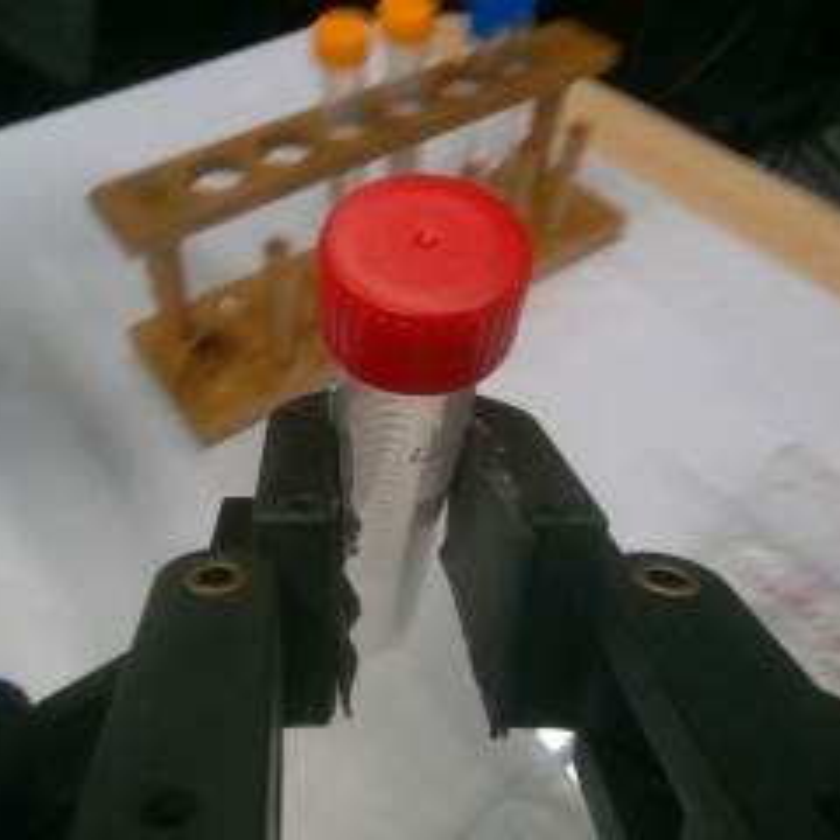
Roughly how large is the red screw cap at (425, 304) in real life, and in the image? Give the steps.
Physical size ≈ 1.8 cm
Edge pixels: (425, 176), (425, 393)
Size in the image = 393 − 176 = 217 px
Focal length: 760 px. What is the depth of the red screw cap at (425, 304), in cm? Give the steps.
Depth = focal length × physical size / size in the image = 760 × 1.8 / 217 = 6.3 cm
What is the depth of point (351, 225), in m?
0.060
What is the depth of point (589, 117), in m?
0.498
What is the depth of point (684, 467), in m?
0.297
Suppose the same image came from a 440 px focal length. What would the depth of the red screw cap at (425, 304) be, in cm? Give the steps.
Depth = focal length × physical size / size in the image = 440 × 1.8 / 217 = 3.6 cm
